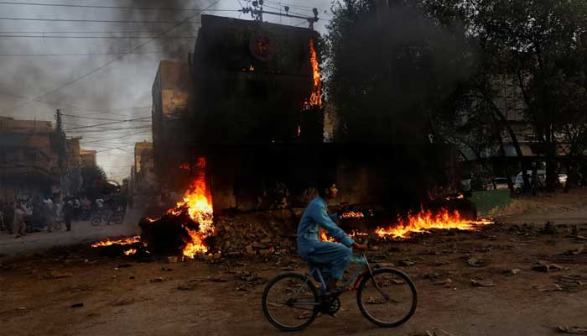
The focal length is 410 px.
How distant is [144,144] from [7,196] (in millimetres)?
36879

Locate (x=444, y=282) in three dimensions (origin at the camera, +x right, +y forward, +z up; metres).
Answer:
(2.75, 7.52, -2.09)

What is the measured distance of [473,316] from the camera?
562cm

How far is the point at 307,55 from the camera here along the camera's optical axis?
20.3 metres

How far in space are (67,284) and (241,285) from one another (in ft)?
13.4

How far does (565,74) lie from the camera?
2345cm

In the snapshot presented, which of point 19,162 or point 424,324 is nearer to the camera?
point 424,324

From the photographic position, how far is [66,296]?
8094mm

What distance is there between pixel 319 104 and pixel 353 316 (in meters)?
15.4

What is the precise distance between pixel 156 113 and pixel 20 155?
1212cm

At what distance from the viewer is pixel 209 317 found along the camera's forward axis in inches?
245

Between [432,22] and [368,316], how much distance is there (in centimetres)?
1955

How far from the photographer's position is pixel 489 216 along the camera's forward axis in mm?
19844

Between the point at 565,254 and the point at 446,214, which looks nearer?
the point at 565,254

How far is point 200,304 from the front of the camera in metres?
7.01

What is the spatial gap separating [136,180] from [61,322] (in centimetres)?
6167

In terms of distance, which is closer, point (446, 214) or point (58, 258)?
point (58, 258)

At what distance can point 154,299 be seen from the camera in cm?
750

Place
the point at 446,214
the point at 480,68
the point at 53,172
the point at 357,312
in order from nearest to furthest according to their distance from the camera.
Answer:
the point at 357,312, the point at 446,214, the point at 480,68, the point at 53,172

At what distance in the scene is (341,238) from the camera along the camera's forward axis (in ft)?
16.3

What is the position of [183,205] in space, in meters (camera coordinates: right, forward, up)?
(-3.53, 13.17, -1.19)

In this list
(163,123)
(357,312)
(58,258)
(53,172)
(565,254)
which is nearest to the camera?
(357,312)

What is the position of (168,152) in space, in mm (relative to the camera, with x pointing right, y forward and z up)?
(-5134, 16969, 640)
